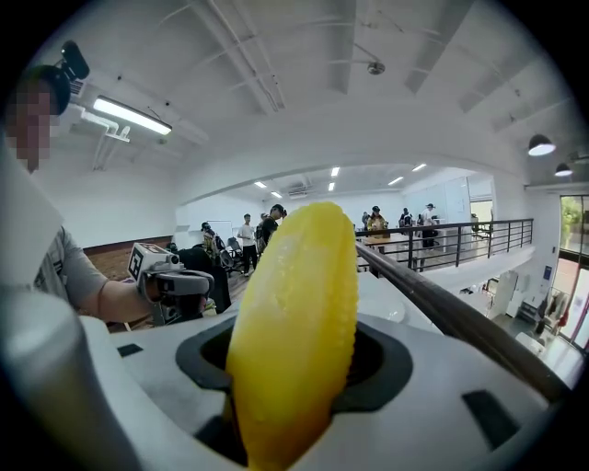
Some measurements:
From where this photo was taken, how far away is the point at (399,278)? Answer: The camera is separated from the point at (399,278) by 0.43 meters.
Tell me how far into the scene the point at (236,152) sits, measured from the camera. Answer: The distance from the camera to the point at (236,152) is 2.23 meters.
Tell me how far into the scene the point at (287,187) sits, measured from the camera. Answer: The range from the camera to the point at (287,187) is 5.33 meters.
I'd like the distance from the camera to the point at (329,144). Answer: The point at (329,144) sits 1.96 meters from the camera.
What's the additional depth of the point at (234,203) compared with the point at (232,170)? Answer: Relative to the camera, the point at (234,203) is deeper than the point at (232,170) by 2.57 meters.
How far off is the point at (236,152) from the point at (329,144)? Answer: The estimated distance from the point at (236,152) to the point at (329,144) is 1.66 meters.
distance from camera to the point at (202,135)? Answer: Along the camera's viewing axis, the point at (202,135) is 2.03 meters out.
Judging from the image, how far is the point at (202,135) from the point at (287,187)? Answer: The segment joining the point at (202,135) and the point at (287,187) has a length of 3.63 meters.
